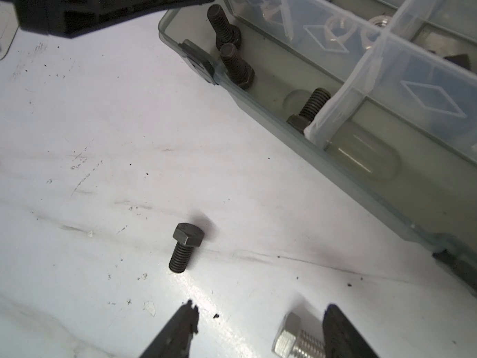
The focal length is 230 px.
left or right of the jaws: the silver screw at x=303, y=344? right
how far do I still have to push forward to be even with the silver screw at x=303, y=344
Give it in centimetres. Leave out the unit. 2.1
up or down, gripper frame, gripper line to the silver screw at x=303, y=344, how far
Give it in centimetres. 5.4 down
